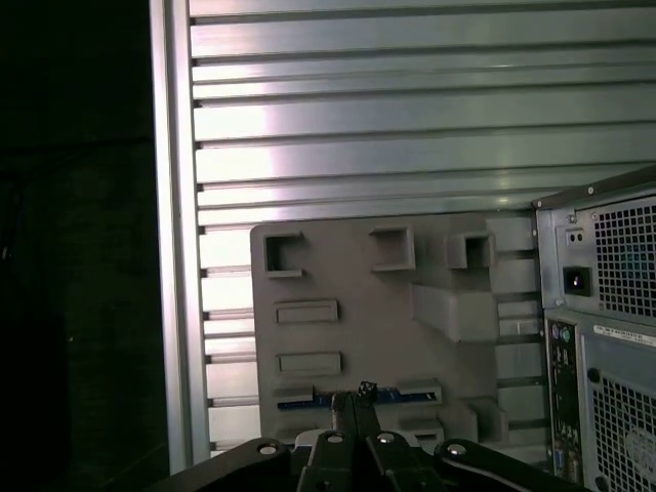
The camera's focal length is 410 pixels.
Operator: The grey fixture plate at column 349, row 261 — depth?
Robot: 369 millimetres
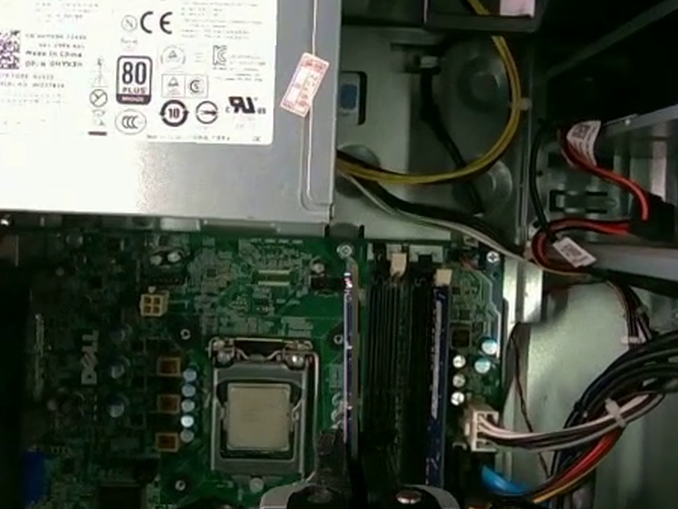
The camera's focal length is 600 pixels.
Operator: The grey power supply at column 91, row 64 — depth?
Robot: 145 millimetres
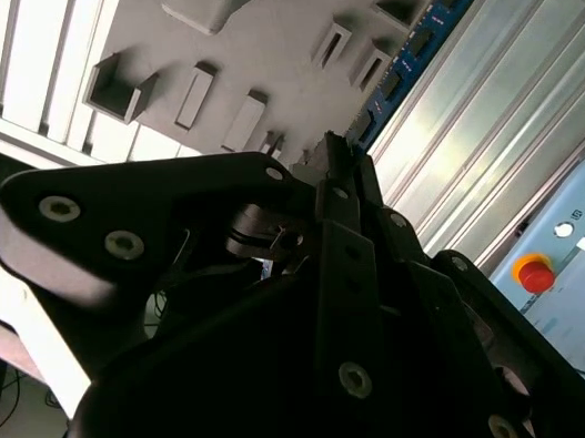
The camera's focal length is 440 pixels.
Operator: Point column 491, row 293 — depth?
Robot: 113 millimetres
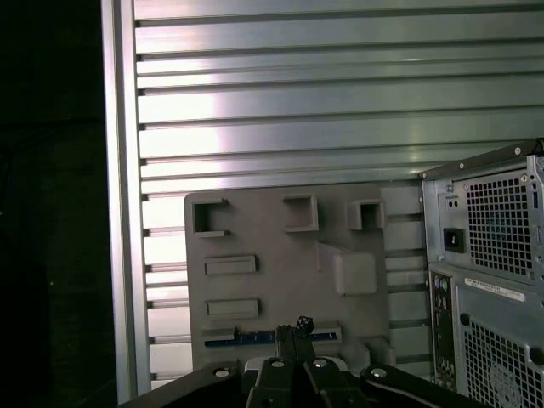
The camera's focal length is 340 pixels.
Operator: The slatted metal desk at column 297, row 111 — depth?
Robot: 379 millimetres
